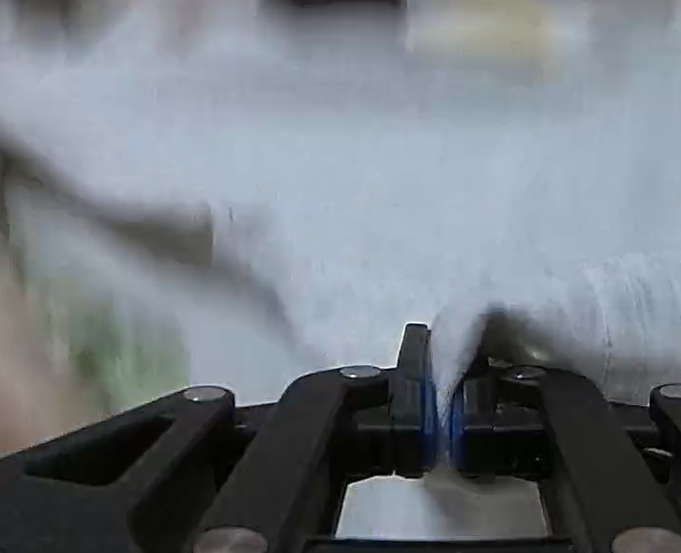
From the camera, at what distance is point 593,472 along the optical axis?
0.071 meters

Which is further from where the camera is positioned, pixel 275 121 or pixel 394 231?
pixel 275 121

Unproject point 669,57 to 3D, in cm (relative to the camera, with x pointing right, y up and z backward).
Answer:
(19.2, 12.6, -37.2)

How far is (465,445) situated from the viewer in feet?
0.321

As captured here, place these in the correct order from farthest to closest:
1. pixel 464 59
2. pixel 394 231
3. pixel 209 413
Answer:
pixel 464 59
pixel 394 231
pixel 209 413

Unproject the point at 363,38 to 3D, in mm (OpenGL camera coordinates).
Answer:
(15, 170, -490)

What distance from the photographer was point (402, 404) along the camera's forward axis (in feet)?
0.335

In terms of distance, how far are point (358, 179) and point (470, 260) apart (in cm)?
9.5

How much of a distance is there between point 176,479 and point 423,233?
29.6cm

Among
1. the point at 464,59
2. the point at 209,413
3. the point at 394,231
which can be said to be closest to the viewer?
the point at 209,413

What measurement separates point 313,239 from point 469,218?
0.086m

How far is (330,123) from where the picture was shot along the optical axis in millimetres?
445

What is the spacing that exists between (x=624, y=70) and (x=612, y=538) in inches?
14.92

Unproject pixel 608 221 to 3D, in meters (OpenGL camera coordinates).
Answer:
(0.128, 0.025, -0.325)

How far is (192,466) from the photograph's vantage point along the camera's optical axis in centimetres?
8.0

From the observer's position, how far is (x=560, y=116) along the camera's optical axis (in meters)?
0.378

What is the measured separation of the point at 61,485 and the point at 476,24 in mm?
448

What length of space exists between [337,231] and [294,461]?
12.27 inches

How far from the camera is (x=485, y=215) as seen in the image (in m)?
0.355

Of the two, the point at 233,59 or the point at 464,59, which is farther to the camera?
the point at 233,59

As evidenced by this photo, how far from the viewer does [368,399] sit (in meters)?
0.104

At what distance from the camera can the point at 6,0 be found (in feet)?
2.263
